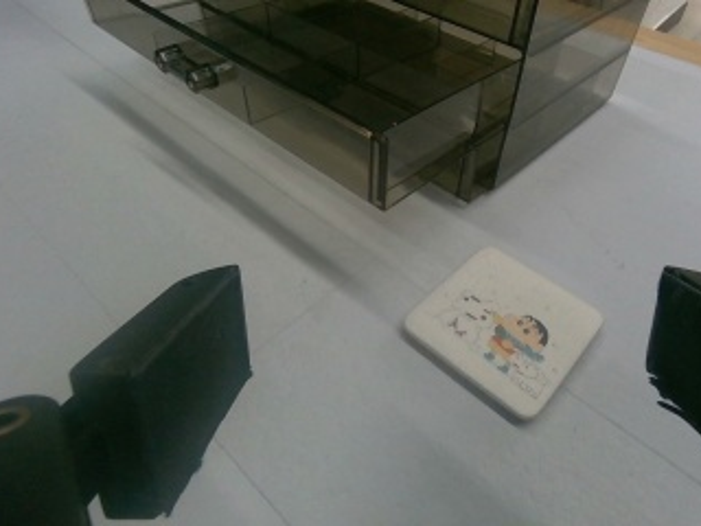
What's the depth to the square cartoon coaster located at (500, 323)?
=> The depth is 18.2 cm.
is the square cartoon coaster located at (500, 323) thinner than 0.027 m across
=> No.
